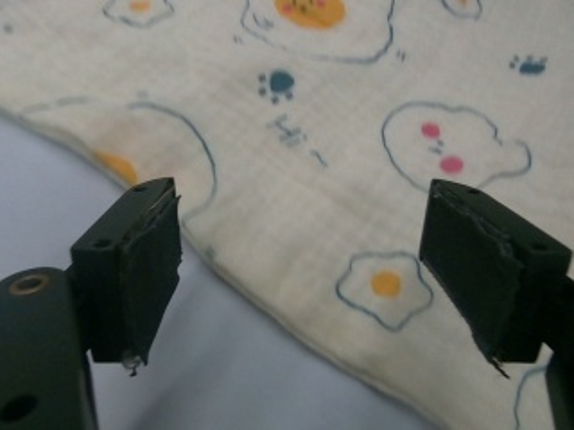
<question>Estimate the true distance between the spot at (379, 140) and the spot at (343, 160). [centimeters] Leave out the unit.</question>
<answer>1.9</answer>
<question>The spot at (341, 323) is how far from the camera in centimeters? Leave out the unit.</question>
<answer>12.3</answer>
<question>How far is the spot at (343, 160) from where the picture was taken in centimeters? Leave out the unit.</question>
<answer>15.2</answer>
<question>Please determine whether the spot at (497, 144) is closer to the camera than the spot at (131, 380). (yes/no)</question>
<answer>No</answer>
